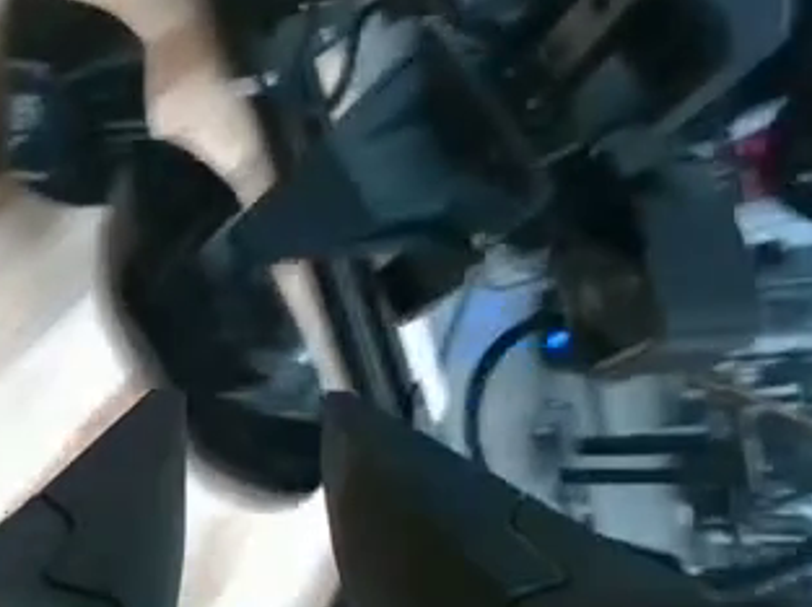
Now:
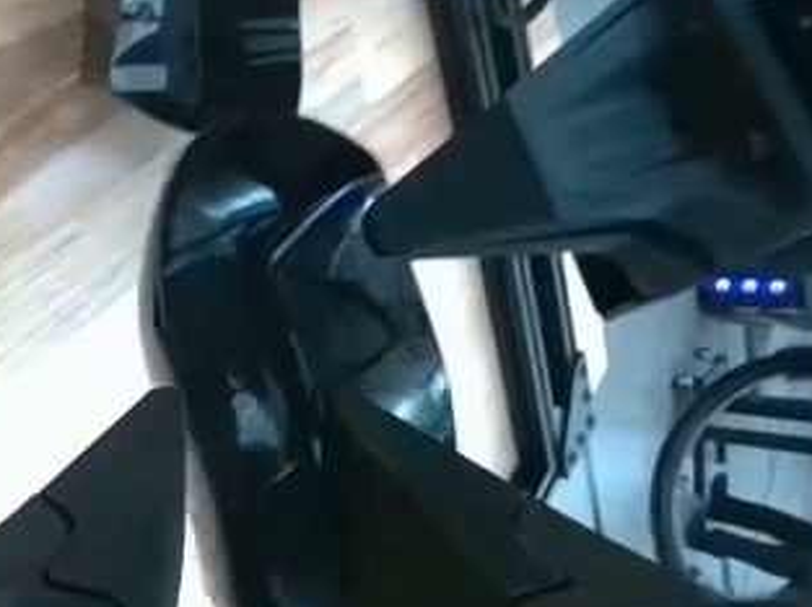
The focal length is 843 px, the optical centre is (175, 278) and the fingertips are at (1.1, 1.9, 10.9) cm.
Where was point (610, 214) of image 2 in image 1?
[410, 214]
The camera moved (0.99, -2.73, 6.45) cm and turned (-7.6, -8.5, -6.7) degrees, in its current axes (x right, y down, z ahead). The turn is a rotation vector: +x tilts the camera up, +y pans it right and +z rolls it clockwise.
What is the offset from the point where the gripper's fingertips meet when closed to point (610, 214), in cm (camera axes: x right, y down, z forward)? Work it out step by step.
Same point in image 1: (410, 214)
Lens distortion: small
Corrected for the turn = (410, 214) rotated by (7.6, 8.5, 6.7) degrees = (570, 131)
Shift in y = 131 − 214 = -83 px
Pixels from centre = 131 − 278 = -147 px
Depth = (focal length × move down − pixels from centre × move ahead) / shift = (843 × (-2.73) − (-147) × 6.45) / (-83) = (-2301.39 − (-948.15)) / (-83) = -1353.24 / (-83) = 16.3 cm
Right of the camera = (x − centre x) × depth / focal length = (610 − 175) × 16.3 / 843 = 8.4 cm
Down from the camera = (y − centre y) × depth / focal length = (214 − 278) × 16.3 / 843 = -1.2 cm
From the fingertips = (right, down, depth) − fingertips = (8.4, -1.2, 16.3) − (1.1, 1.9, 10.9) = (7.3, -3.1, 5.4) cm
Between the fingers? no
